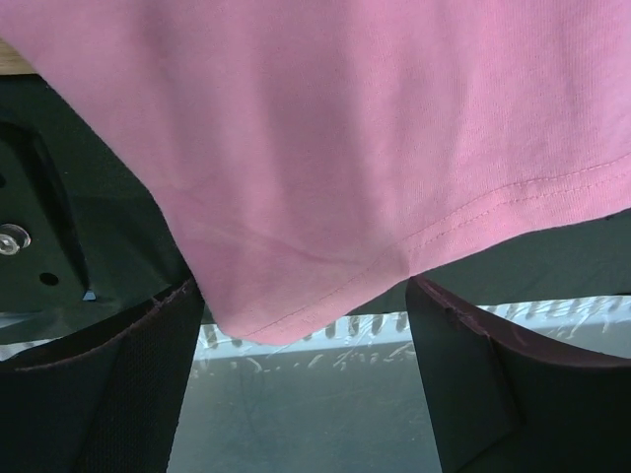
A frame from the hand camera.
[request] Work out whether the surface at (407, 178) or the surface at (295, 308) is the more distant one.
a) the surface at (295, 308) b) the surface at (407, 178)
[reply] a
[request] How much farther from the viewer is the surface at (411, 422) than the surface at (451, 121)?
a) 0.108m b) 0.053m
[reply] a
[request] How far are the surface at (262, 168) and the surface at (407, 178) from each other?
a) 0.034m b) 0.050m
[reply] b
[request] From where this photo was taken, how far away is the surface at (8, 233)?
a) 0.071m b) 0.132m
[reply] b
